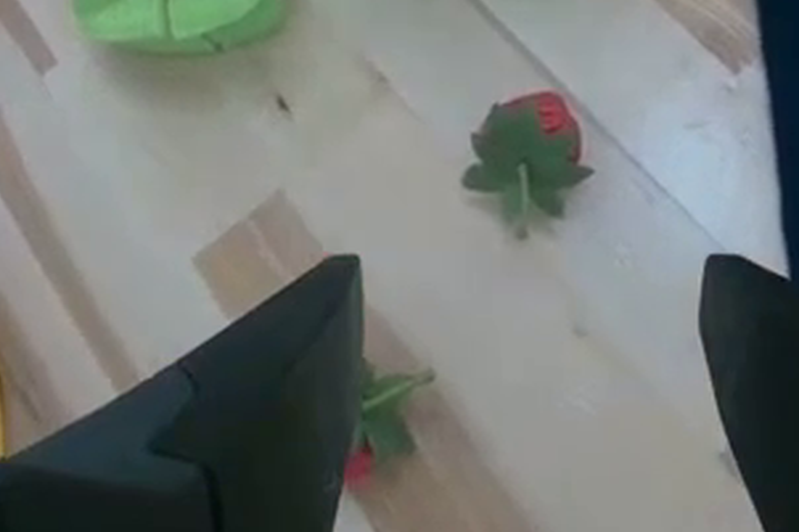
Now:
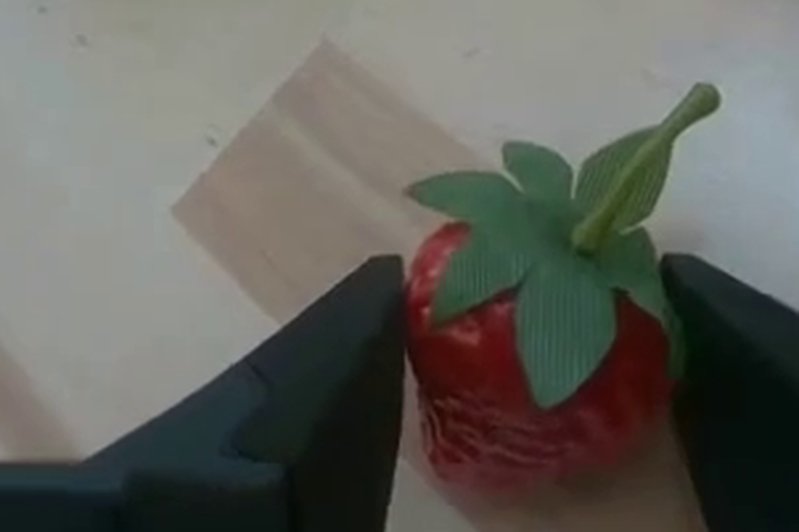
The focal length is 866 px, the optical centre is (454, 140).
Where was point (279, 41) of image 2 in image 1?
[256, 184]
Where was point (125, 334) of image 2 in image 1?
[162, 315]
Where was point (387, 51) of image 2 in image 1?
[307, 203]
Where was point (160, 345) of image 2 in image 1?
[178, 324]
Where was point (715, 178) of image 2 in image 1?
[433, 300]
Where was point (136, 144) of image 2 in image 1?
[178, 221]
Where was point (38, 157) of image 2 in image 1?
[126, 215]
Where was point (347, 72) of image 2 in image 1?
[287, 209]
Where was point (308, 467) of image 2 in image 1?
on the gripper
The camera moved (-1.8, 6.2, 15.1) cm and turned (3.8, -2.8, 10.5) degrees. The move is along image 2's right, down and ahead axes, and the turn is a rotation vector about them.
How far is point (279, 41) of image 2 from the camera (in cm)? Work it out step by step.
Match in image 1: (256, 184)
Lens distortion: small
With the camera's turn undone = (256, 184) rotated by (-3.8, 2.8, -10.5) degrees = (315, 272)
Shift in y = 272 - 41 = 231 px
Pixels from centre = 272 - 140 = 132 px
Depth = (focal length * move down - pixels from centre * move ahead) / shift = (866 * 6.2 - 132 * 15.1) / 231 = (5369.2 - 1993.2) / 231 = 3376 / 231 = 14.6 cm
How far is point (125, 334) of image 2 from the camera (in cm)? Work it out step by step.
Match in image 1: (162, 315)
Lens distortion: small
With the camera's turn undone = (162, 315) rotated by (-3.8, 2.8, -10.5) degrees = (245, 419)
Shift in x = 245 - 125 = 120 px
Pixels from centre = 245 - 454 = -209 px
Depth = (focal length * move right - pixels from centre * move ahead) / shift = (866 * (-1.8) - (-209) * 15.1) / 120 = (-1558.8 - (-3155.9)) / 120 = 1597.1 / 120 = 13.3 cm
